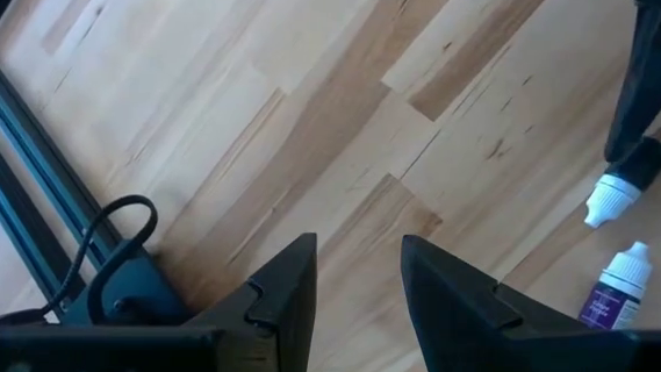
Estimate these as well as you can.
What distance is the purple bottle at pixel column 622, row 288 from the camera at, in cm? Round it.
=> roughly 17 cm
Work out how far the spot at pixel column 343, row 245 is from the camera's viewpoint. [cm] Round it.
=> roughly 24 cm
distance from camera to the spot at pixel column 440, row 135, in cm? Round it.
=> roughly 22 cm
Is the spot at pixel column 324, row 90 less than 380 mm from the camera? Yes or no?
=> yes
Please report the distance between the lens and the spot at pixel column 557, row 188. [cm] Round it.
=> roughly 20 cm
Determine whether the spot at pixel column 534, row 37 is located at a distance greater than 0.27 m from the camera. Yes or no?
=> no
